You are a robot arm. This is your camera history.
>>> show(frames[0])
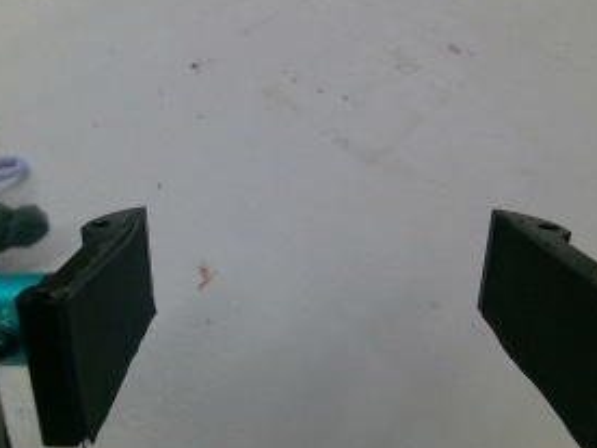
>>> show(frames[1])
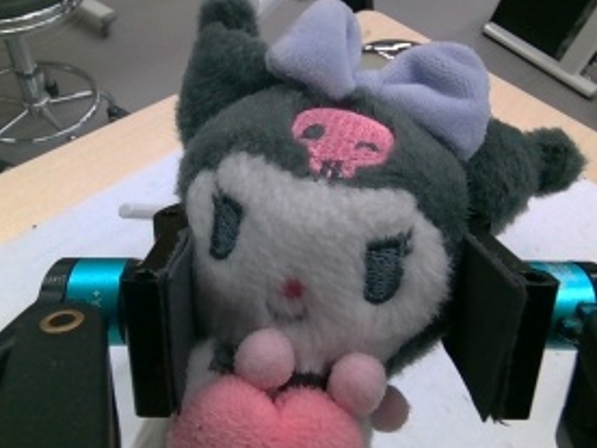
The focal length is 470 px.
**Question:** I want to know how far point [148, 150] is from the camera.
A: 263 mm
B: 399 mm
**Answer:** B

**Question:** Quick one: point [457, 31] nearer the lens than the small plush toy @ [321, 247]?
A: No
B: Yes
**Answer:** A

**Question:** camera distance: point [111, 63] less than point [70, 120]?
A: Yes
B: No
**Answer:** B

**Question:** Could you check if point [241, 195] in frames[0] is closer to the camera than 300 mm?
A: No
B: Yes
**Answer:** B

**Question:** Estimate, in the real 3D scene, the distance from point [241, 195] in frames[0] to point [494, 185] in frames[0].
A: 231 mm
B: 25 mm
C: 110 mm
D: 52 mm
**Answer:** C

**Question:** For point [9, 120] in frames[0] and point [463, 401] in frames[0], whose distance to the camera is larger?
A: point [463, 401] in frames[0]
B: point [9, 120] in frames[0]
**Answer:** B

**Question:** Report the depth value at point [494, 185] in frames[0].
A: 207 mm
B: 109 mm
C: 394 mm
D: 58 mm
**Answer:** A

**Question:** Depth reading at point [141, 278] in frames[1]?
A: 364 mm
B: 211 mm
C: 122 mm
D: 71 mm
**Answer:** D

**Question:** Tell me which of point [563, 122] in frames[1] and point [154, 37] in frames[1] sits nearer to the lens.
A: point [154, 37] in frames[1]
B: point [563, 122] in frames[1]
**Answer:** B

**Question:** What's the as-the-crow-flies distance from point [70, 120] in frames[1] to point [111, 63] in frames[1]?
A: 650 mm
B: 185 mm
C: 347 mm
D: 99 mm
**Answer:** C

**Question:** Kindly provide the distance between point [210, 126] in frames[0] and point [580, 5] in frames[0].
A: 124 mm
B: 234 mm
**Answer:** B

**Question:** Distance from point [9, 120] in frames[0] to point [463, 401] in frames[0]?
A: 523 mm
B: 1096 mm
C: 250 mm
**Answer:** C

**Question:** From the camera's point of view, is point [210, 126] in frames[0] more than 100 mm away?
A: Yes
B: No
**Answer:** A

